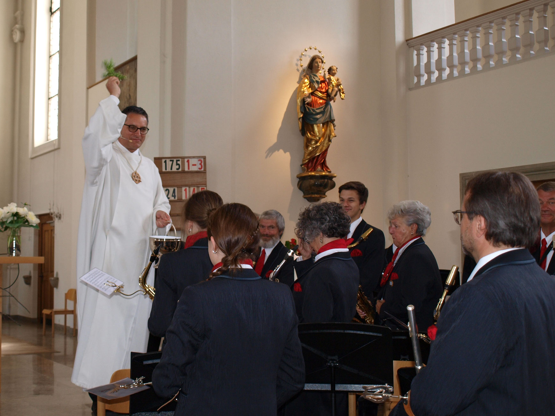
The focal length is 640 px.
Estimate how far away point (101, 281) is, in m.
3.828
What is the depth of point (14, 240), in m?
6.336
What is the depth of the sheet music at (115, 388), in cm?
253.7
